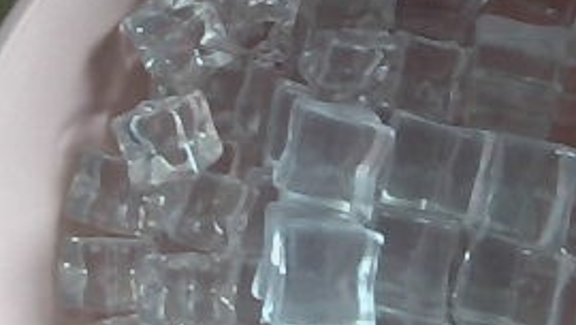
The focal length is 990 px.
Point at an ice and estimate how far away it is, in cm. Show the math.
Location: (169, 142)
Endpoints: (124, 155), (211, 122)
Size in the image = √((211 - 124)² + (155 - 122)²) = 93 px
True size ≈ 2.3 cm
Distance from the camera = focal length · true size / size in the image = 990 · 2.3 / 93 = 24.5 cm
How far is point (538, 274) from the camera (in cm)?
24.2
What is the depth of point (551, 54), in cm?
24.4
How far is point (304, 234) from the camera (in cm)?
23.7
